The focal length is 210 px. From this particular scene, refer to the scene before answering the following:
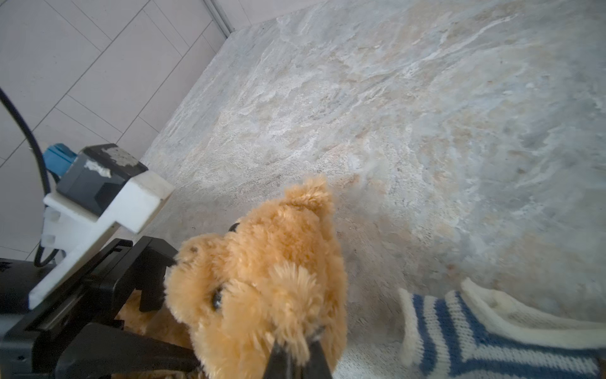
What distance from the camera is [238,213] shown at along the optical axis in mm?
301

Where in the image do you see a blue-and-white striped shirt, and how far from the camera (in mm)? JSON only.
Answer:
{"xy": [492, 337], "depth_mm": 128}

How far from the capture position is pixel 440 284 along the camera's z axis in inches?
6.50

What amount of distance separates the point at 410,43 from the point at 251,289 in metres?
0.358

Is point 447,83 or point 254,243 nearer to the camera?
point 254,243

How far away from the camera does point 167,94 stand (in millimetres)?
625

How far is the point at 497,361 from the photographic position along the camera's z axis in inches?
4.98

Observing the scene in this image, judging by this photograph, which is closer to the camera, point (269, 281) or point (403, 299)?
point (269, 281)

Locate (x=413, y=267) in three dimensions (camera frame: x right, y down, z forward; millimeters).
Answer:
(102, 49, 178)

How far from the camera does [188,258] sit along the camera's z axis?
0.125 m

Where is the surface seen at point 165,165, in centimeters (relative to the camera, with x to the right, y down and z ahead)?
(-27.7, -8.0, 47.0)

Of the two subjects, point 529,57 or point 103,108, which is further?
point 103,108

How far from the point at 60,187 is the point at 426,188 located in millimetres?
273

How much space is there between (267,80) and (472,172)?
381 millimetres

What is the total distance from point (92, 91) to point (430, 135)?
71.1 cm

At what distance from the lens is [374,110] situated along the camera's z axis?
268 mm

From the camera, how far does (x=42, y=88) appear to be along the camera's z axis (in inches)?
17.97

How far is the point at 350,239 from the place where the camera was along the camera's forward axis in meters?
0.212
